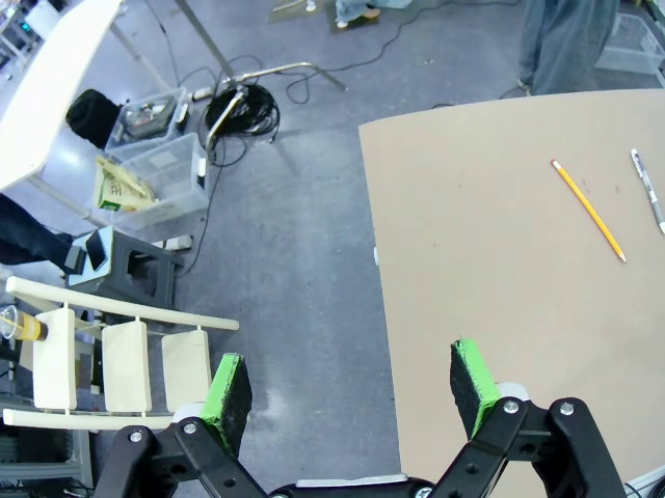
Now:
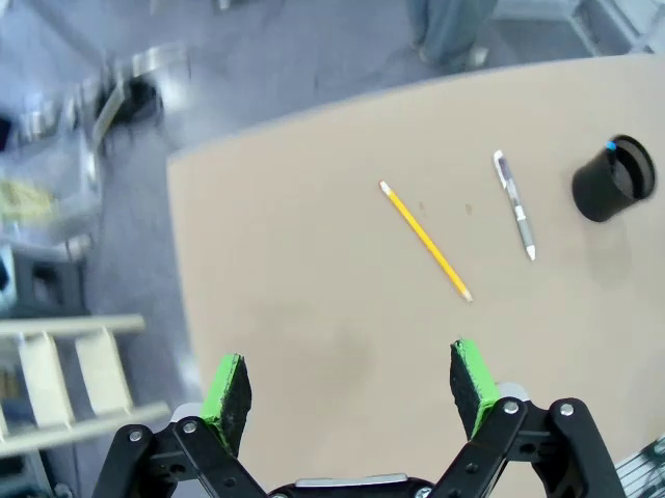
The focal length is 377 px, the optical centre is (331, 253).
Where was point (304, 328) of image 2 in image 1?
[494, 274]
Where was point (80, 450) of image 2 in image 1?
hidden
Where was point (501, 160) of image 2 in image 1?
[637, 155]
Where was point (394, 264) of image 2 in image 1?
[566, 226]
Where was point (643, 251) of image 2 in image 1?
out of view
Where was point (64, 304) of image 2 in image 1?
[155, 297]
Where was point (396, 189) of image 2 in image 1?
[564, 167]
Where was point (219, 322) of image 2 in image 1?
[412, 265]
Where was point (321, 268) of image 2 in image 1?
[508, 224]
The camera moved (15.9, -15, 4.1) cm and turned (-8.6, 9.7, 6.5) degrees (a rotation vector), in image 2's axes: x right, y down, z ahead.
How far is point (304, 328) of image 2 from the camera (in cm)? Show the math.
Same point in image 1: (494, 274)
Lens distortion: too large to triangulate
Depth ≈ 43.6 cm
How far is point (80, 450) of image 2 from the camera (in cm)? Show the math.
Same point in image 1: hidden, so can't triangulate
Depth ≈ 137.6 cm
